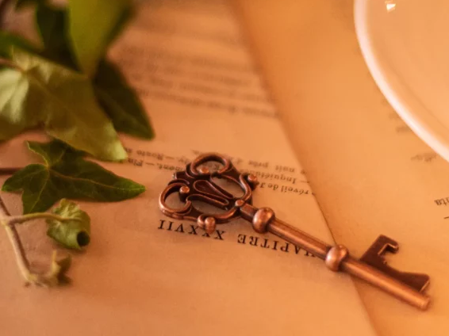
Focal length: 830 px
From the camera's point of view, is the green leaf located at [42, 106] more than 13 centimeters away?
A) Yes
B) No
A) Yes
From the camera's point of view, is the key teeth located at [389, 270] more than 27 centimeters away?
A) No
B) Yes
A) No
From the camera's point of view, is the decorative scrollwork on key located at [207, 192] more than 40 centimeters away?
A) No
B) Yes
A) No
